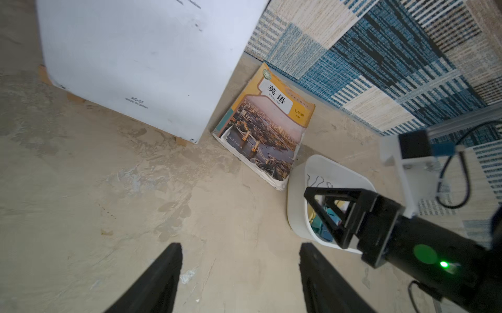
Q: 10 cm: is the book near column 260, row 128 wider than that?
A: Yes.
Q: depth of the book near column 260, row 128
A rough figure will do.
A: 38 cm.
